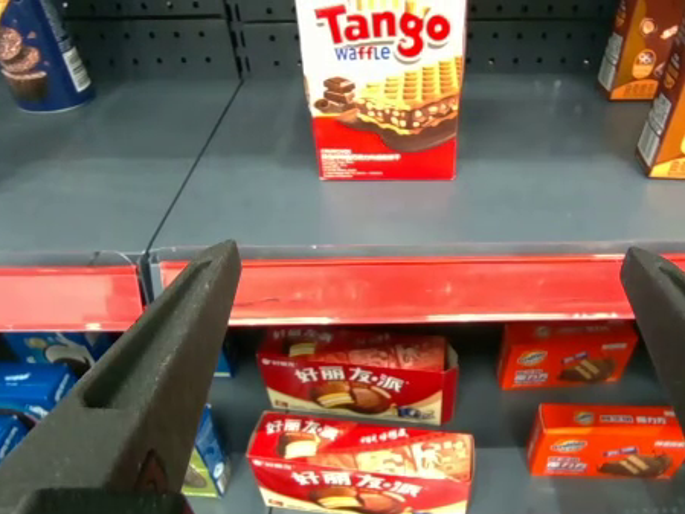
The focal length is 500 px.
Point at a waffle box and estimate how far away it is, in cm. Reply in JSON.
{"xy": [342, 467], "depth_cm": 53.1}
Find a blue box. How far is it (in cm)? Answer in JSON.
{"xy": [20, 388], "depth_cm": 58.0}
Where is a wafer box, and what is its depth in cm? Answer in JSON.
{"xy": [592, 441], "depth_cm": 58.3}
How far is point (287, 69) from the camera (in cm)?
53.8
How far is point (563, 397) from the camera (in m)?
0.71
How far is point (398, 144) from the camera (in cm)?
37.3
